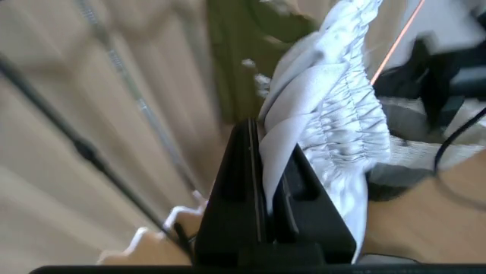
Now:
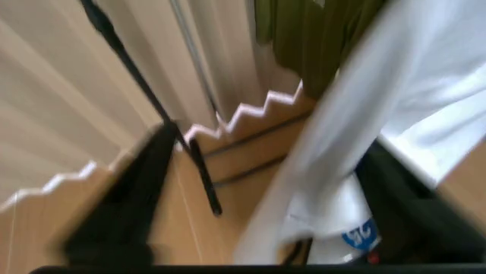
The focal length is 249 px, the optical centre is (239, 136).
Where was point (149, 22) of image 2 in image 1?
[124, 129]
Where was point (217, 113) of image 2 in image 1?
[196, 191]
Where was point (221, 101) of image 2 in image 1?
[197, 178]
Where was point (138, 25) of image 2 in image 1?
[113, 133]
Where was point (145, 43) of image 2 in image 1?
[120, 146]
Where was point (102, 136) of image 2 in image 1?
[79, 241]
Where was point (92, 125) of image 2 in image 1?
[69, 232]
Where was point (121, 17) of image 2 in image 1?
[97, 130]
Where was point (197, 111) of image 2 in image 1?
[176, 195]
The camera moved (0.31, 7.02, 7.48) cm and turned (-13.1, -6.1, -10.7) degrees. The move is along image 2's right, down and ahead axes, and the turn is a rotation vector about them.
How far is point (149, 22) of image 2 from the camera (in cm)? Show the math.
In image 1: (124, 129)
Lens distortion: small
With the camera's turn undone = (124, 129) rotated by (13.1, 6.1, 10.7) degrees = (159, 53)
Parallax in y = 53 − 22 = 31 px
Pixels from centre = 53 − 136 = -83 px
Depth = (focal length × move down − pixels from centre × move ahead) ÷ parallax = (249 × 7.02 − (-83) × 7.48) ÷ 31 = (1747.98 − (-620.84)) ÷ 31 = 2368.82 ÷ 31 = 76.4 cm
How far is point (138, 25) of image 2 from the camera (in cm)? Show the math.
In image 1: (113, 133)
Lens distortion: small
With the camera's turn undone = (113, 133) rotated by (13.1, 6.1, 10.7) degrees = (148, 56)
Parallax in y = 56 − 25 = 31 px
Pixels from centre = 56 − 136 = -80 px
Depth = (focal length × move down − pixels from centre × move ahead) ÷ parallax = (249 × 7.02 − (-80) × 7.48) ÷ 31 = (1747.98 − (-598.4)) ÷ 31 = 2346.38 ÷ 31 = 75.7 cm
